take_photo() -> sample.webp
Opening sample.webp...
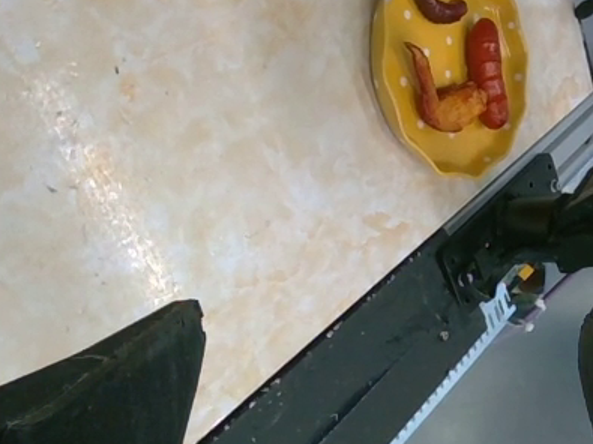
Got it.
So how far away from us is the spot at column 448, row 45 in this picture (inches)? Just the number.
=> 21.2
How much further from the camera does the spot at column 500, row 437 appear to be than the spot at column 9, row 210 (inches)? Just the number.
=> 10.2
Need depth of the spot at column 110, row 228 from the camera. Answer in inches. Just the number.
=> 15.0
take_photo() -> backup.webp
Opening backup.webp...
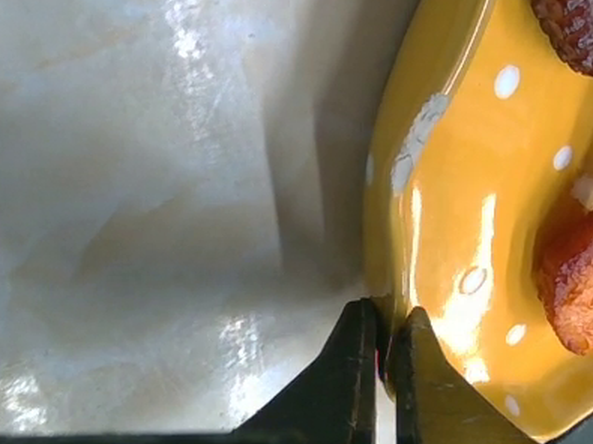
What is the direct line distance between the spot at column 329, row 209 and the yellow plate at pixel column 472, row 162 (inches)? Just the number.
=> 1.3
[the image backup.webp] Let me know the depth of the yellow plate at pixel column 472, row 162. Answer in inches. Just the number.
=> 5.5
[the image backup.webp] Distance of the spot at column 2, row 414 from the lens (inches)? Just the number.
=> 4.6
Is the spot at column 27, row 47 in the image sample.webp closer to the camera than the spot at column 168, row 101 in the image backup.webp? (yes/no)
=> no
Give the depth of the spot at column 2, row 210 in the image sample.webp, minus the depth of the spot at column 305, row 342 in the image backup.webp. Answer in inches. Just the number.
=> 7.6
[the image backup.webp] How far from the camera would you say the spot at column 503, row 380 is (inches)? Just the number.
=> 7.3
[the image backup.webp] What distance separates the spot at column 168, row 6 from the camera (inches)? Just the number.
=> 3.9
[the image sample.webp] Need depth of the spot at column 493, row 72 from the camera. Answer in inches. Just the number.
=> 21.2
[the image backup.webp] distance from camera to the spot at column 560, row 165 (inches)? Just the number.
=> 6.1
